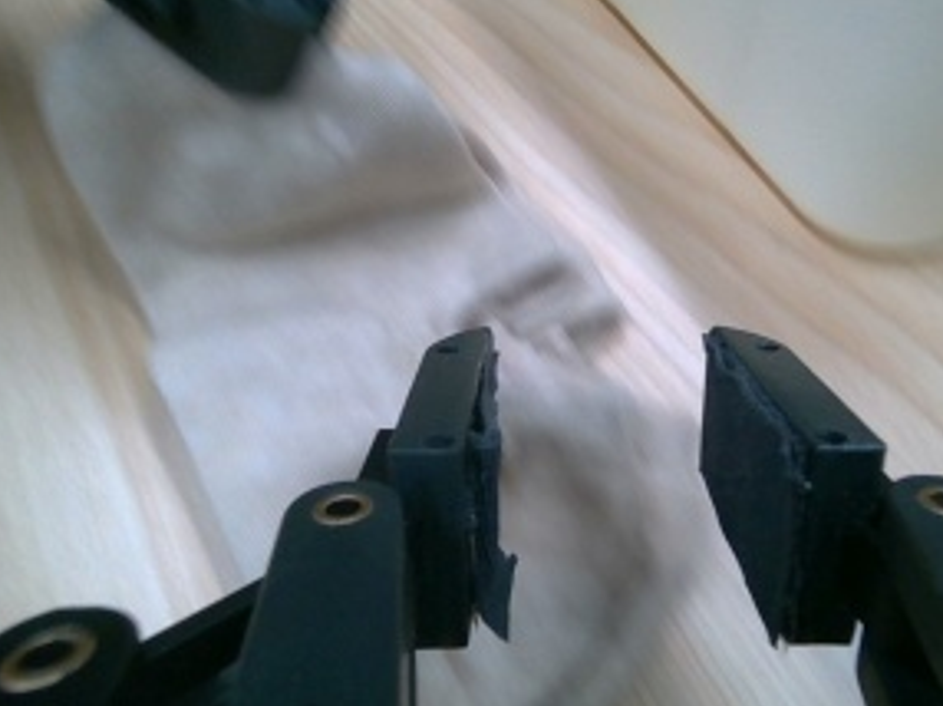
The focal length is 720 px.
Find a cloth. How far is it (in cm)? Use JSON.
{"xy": [324, 235], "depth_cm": 16.4}
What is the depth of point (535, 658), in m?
0.126
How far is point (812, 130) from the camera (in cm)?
15.8
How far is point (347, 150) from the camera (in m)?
0.160
